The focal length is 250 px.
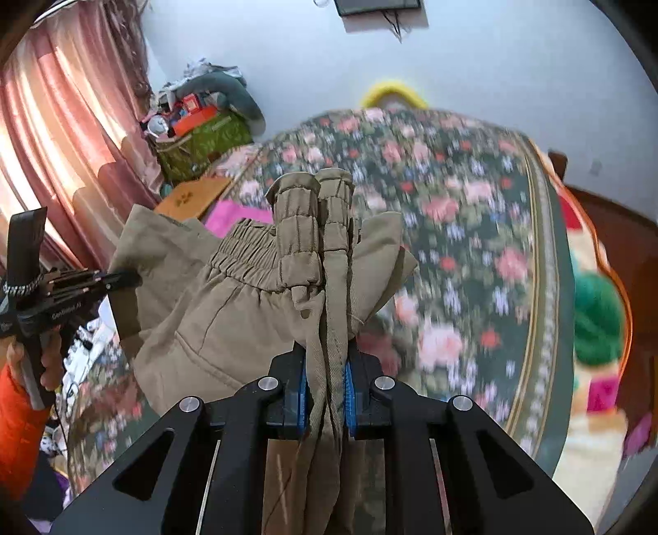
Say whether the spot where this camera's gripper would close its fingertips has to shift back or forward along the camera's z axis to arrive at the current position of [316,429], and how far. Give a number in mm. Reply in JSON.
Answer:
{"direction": "back", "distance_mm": 51}

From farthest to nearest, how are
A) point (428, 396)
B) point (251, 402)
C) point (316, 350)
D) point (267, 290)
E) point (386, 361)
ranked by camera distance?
point (386, 361) → point (428, 396) → point (267, 290) → point (316, 350) → point (251, 402)

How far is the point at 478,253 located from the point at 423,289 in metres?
0.105

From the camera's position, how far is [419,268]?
0.303 meters

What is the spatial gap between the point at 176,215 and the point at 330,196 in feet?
2.521

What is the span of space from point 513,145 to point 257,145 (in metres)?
0.947

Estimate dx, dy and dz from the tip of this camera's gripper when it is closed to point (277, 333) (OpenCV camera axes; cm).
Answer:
(-2.5, -0.4, 0.3)

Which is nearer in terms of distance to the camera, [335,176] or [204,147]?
[335,176]

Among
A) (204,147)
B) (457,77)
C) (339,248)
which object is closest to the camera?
(339,248)

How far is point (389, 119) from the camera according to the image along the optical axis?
0.540 metres

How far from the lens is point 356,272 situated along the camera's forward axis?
0.382 feet

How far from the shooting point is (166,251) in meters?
0.229

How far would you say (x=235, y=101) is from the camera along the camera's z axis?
1259 mm

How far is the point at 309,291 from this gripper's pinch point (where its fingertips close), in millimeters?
33

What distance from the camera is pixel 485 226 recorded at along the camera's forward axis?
1.027 feet

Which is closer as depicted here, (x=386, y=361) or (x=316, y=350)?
(x=316, y=350)

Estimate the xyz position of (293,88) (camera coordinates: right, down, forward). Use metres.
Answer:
(-0.175, -1.098, 1.222)

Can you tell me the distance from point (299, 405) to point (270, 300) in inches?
3.33

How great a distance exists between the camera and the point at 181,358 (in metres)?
0.146

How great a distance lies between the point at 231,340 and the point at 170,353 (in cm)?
6.4

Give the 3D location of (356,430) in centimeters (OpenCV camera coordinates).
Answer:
(0.9, 4.4, 6.2)

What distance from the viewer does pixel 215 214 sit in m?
0.538

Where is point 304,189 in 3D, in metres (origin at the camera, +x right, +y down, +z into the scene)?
(-0.009, -0.040, 0.118)

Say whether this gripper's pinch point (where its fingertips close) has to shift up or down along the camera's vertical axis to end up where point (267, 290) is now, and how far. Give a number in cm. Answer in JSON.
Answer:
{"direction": "up", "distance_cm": 2.6}

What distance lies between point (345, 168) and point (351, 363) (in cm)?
52.7

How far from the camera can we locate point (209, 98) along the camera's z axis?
118.5cm

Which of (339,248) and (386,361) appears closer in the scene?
(339,248)
